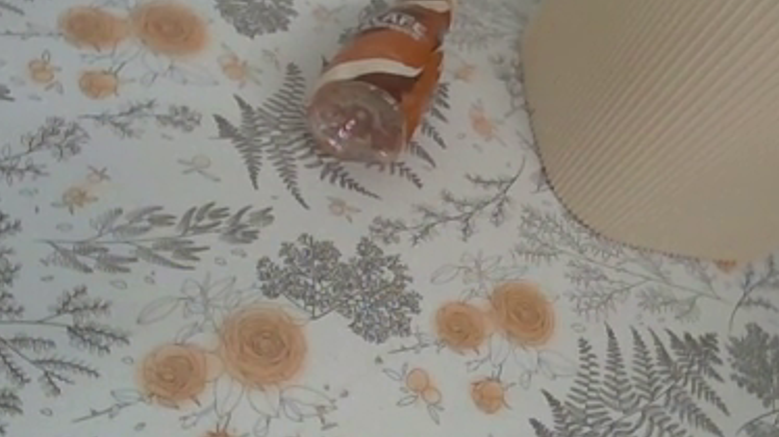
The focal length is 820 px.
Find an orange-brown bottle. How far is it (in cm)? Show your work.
Pixel: (373, 92)
Edge pixels: (349, 44), (431, 93)
Apparent size = sqrt((431 - 349)^2 + (93 - 44)^2) = 96 px
True size ≈ 5.0 cm
Distance = focal length * true size / apparent size = 820 * 5.0 / 96 = 42.7 cm
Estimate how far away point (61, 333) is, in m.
0.35
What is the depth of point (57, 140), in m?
0.39
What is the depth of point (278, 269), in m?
0.41
